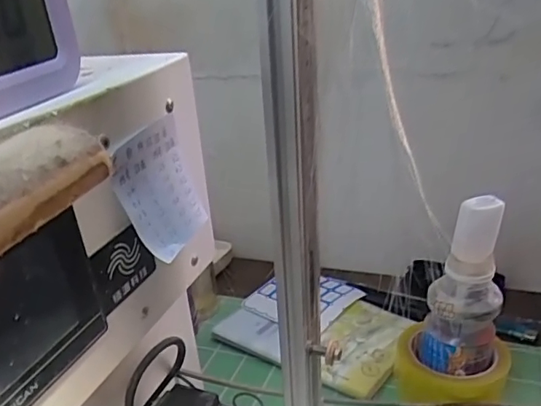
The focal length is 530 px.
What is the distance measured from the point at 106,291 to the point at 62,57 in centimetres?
12.6

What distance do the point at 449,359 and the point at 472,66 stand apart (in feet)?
0.976

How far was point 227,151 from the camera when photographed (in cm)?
74.5

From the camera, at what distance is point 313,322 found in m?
0.389

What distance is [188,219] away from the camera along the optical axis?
36.0cm

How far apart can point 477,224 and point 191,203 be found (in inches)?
9.41

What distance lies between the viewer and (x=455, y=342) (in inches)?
19.09

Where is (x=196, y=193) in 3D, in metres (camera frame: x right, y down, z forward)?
(-0.053, -0.004, 0.377)

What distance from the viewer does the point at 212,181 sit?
2.479 feet

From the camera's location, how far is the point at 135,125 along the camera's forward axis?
31.9cm

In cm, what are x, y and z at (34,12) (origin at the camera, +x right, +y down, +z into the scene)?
(-11.8, -9.2, 27.8)

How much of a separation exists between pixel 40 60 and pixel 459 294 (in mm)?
378

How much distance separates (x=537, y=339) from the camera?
58.9cm

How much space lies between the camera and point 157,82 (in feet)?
1.114

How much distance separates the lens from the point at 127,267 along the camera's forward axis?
1.039 ft

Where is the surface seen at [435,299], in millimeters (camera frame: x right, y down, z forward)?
(147, 90, 489)

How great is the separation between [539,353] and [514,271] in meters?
0.116
